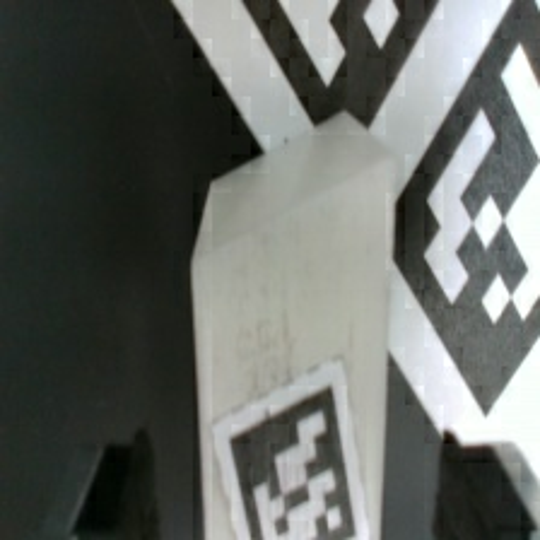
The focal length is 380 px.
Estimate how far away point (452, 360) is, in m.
0.111
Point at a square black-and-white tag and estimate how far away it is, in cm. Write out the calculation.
Pixel: (288, 459)
Edges: (222, 469), (355, 449)
Apparent size = √((355 − 222)² + (469 − 449)²) = 134 px
Physical size ≈ 2.6 cm
Distance = focal length × physical size / apparent size = 380 × 2.6 / 134 = 7.4 cm
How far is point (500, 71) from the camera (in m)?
0.096
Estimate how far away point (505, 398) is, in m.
0.115
